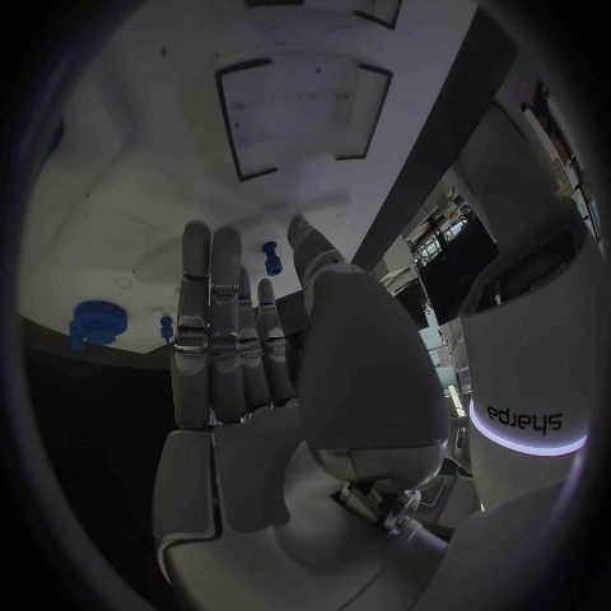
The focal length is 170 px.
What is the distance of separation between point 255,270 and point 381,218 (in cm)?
14.8

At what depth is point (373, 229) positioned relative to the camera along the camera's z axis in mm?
195

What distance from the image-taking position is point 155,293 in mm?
126

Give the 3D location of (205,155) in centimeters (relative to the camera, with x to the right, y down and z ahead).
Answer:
(-4.6, -5.8, 6.4)

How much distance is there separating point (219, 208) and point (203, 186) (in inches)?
0.69

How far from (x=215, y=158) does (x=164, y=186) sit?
1.16 inches

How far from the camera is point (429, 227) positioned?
87.5 cm

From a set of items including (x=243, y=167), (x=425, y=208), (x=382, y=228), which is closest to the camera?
(x=243, y=167)

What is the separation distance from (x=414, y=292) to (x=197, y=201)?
165.4 centimetres

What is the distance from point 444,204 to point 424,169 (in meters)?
0.831

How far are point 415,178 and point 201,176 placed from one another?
0.185 m

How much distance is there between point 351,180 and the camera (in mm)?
113

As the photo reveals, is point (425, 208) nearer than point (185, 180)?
No

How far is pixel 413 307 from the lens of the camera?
53.18 inches

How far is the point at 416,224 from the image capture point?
0.838 meters

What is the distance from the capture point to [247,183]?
0.088 metres

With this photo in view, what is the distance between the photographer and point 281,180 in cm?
9.6

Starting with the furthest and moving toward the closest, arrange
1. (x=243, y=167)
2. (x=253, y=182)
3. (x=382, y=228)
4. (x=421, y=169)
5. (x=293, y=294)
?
(x=293, y=294)
(x=382, y=228)
(x=421, y=169)
(x=253, y=182)
(x=243, y=167)

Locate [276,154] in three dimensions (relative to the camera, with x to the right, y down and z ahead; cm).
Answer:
(-1.0, -5.2, 6.3)

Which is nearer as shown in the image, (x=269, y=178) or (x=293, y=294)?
(x=269, y=178)

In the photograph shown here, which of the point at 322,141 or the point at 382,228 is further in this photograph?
the point at 382,228

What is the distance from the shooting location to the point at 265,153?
6.1 centimetres

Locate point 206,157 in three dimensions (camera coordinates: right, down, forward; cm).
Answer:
(-4.6, -5.8, 6.5)
